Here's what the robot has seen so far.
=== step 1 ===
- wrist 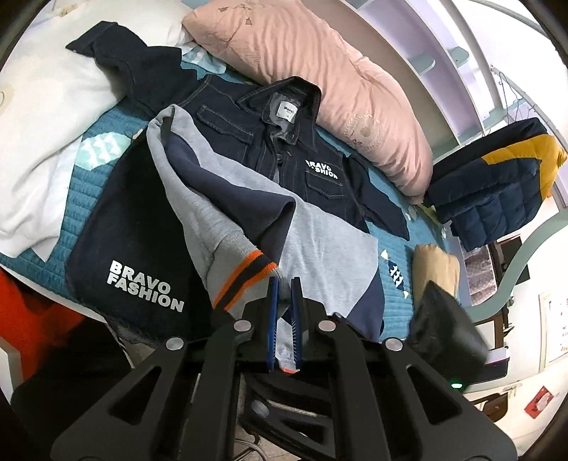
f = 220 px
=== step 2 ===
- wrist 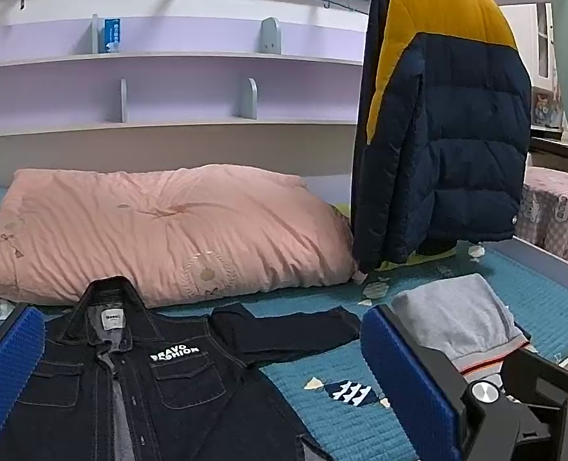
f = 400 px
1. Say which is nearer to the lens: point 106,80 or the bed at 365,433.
the bed at 365,433
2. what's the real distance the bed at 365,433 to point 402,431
approx. 6.5 centimetres
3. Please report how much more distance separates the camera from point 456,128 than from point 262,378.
approx. 21.7 centimetres
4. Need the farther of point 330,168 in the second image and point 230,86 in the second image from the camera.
point 330,168 in the second image
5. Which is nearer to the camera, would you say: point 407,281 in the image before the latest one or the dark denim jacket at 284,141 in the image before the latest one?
the dark denim jacket at 284,141 in the image before the latest one
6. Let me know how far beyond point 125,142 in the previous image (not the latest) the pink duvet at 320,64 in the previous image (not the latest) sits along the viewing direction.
approx. 19.2 centimetres
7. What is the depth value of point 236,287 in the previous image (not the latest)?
approx. 13.4 centimetres
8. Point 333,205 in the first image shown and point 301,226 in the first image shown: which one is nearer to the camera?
point 301,226 in the first image shown
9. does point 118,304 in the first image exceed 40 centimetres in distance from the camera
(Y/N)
N
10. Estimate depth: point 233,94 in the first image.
approx. 40.8 centimetres
